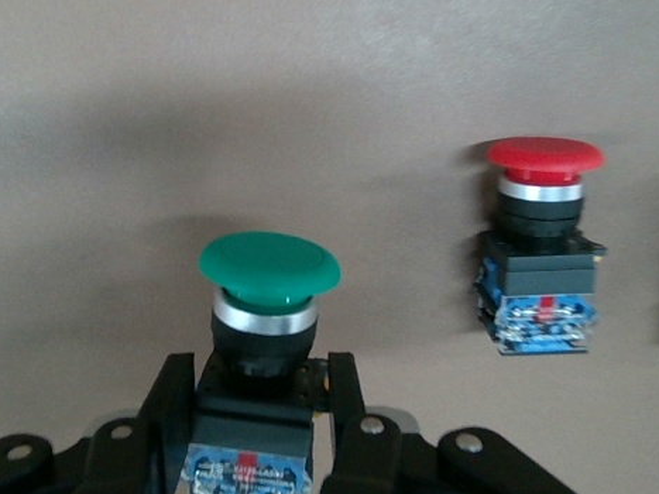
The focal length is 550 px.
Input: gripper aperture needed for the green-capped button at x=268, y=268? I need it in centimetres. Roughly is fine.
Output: 4 centimetres.
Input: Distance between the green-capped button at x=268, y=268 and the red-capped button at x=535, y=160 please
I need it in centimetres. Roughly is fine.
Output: 10 centimetres.
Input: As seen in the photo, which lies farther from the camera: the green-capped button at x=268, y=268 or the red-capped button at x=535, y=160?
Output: The red-capped button.
